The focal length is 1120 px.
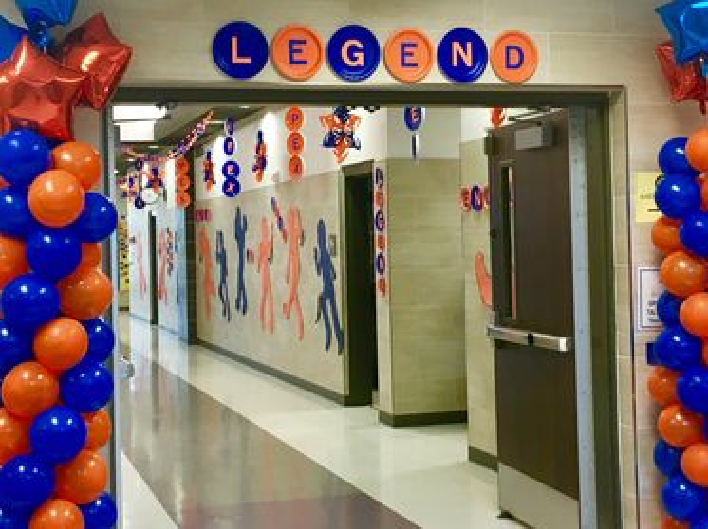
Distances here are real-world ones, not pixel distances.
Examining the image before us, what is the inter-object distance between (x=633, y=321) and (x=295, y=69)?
1.88m

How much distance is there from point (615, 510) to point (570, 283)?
1062 mm

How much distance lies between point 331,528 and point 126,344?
1204 centimetres

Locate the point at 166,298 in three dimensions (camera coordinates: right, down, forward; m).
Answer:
(-3.36, 0.61, 20.06)

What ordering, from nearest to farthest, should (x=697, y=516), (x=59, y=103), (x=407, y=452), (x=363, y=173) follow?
1. (x=59, y=103)
2. (x=697, y=516)
3. (x=407, y=452)
4. (x=363, y=173)

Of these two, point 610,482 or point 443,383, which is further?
point 443,383

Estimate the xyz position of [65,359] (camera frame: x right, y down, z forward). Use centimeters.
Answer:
(-97, 32, 379)

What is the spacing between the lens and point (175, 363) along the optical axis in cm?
1460

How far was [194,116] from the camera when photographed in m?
13.8

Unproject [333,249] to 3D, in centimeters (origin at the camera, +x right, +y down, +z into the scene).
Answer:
(-20, -14, 1058)

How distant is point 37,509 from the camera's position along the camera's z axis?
3.84 metres

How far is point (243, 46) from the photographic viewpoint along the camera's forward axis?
4500mm

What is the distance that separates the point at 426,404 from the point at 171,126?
22.5 ft

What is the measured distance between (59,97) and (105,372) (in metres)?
0.99

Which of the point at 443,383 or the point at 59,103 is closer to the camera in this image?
the point at 59,103

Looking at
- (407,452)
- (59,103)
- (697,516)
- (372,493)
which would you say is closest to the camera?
(59,103)

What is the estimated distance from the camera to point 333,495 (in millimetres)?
6765

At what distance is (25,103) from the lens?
392 cm

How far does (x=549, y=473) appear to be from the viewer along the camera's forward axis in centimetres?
561

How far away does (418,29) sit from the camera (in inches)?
186

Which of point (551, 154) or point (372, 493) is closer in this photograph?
point (551, 154)

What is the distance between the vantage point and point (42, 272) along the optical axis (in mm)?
3808

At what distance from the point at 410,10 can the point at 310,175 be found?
6.61 metres
